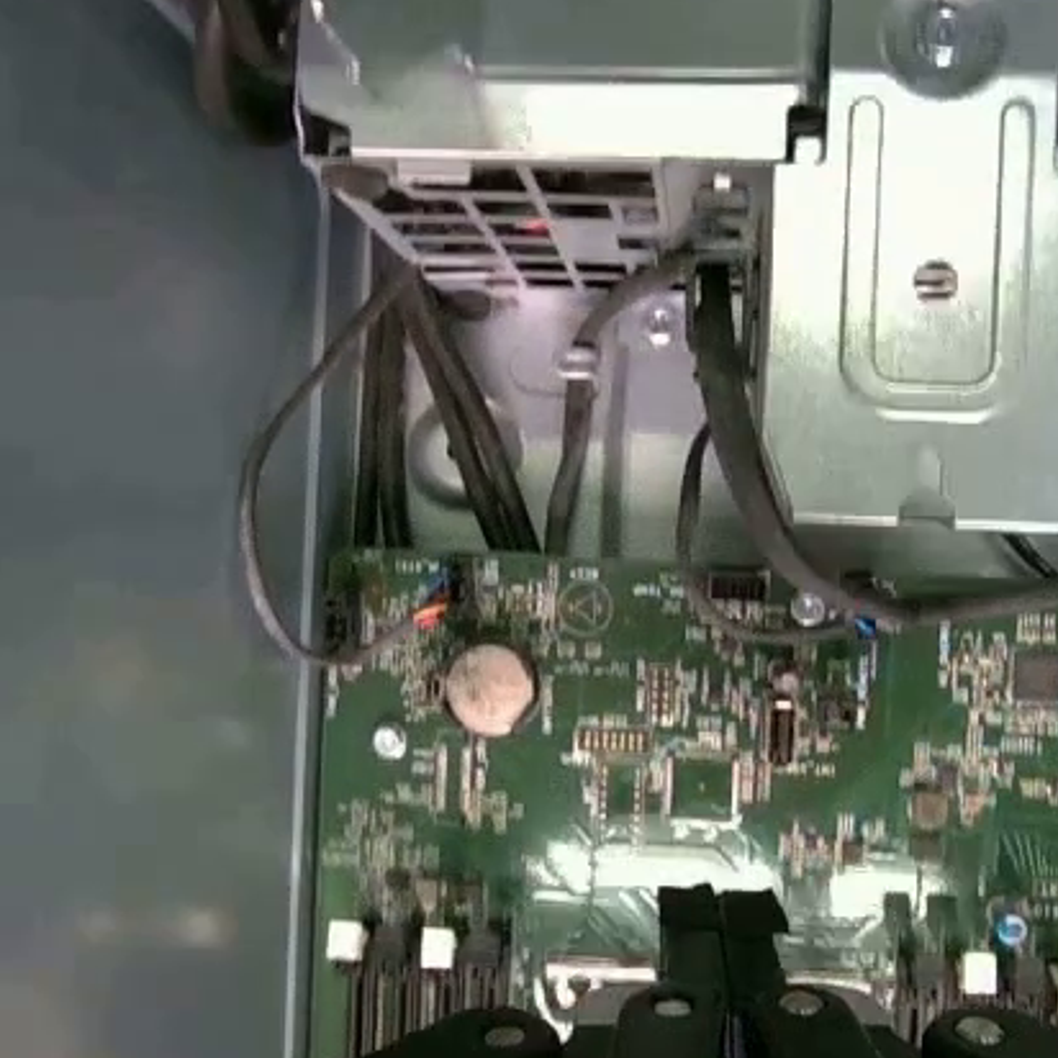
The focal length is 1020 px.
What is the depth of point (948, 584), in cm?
22.8
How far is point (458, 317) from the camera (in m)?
0.25
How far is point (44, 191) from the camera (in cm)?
13.5
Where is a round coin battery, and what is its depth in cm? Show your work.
Location: (491, 684)
Opposite edges: (453, 660), (523, 717)
Span in the image = √((523 - 453)² + (717 - 660)²) = 90 px
True span ≈ 2.0 cm
Distance from the camera = focal length · true span / span in the image = 1020 · 2.0 / 90 = 22.7 cm
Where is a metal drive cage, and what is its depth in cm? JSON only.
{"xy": [930, 288], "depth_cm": 14.8}
